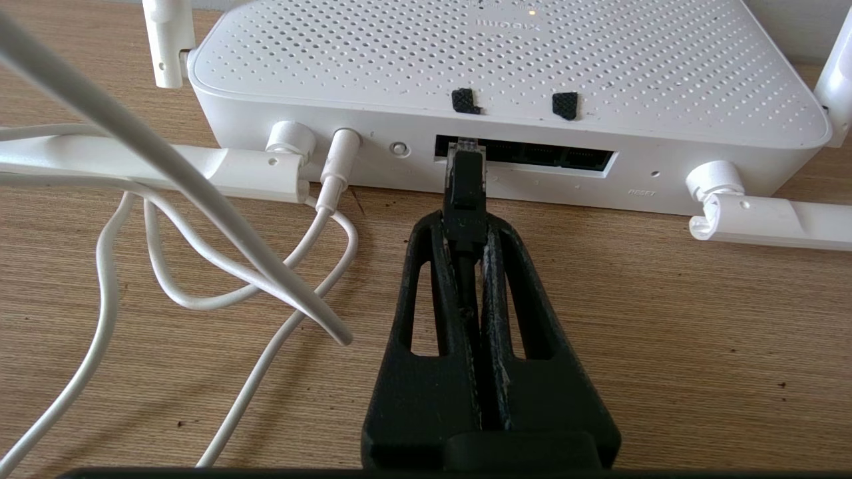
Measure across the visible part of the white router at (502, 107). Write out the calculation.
Real span ≈ 19.0 cm
Endpoints: (202, 107), (825, 107)
Span in pixels = 825 − 202 = 623 px
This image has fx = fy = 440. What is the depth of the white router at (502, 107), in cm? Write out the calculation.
Depth = focal length × real span ÷ span in pixels = 440 × 19.0 ÷ 623 = 13.4 cm
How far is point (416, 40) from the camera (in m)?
0.14
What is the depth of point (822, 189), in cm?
15.7
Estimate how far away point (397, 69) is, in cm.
13.0
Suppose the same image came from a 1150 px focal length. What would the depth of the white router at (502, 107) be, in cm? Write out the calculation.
Depth = focal length × real span ÷ span in pixels = 1150 × 19.0 ÷ 623 = 35.1 cm
